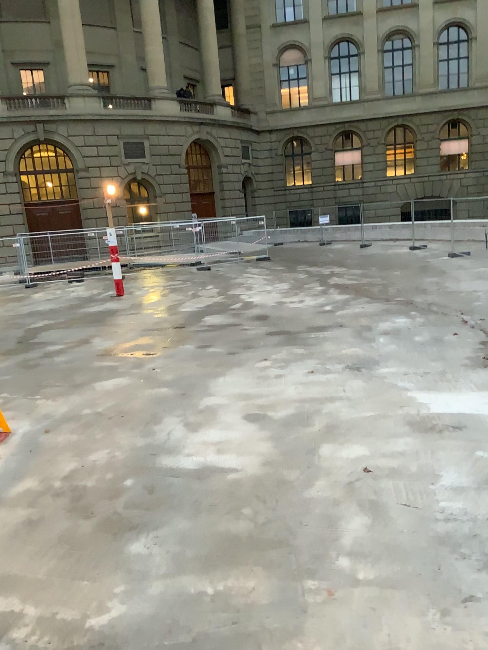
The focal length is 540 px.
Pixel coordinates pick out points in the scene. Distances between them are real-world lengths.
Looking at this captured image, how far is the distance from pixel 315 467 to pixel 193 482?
38.9 inches

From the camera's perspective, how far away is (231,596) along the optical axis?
3090 mm

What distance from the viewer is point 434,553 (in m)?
3.27

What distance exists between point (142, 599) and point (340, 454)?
6.65 feet

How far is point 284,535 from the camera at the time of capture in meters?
3.58

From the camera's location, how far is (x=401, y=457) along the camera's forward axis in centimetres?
437

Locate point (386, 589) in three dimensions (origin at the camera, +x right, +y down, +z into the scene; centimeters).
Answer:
(80, 152, 302)

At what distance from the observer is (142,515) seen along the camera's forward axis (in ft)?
12.9

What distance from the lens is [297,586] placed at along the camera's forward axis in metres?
3.12

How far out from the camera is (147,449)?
491 centimetres

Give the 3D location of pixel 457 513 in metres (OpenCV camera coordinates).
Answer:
(1.44, 1.31, 3.62)

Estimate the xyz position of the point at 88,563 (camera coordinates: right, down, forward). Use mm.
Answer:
(-991, 1585, 3473)

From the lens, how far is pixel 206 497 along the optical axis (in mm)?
4082

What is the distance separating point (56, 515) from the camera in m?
4.03
